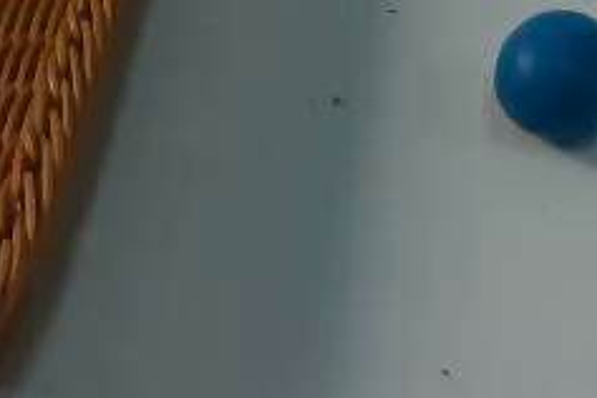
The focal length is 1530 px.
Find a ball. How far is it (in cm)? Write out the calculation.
Location: (562, 74)
Endpoints: (530, 132), (588, 17)
Span in pixels = √((588 - 530)² + (132 - 17)²) = 129 px
Physical span ≈ 4.2 cm
Distance = focal length · physical span / span in pixels = 1530 · 4.2 / 129 = 49.8 cm
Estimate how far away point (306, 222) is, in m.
0.501
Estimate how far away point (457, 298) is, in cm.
48.1
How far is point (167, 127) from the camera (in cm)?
52.9
